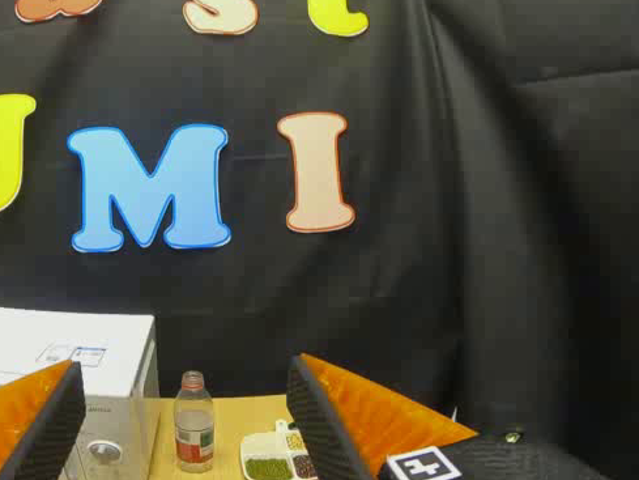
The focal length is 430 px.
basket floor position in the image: Not in frame
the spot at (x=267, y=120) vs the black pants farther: Can't see any black pants
the spot at (x=22, y=335) range from camera: 50.0 cm
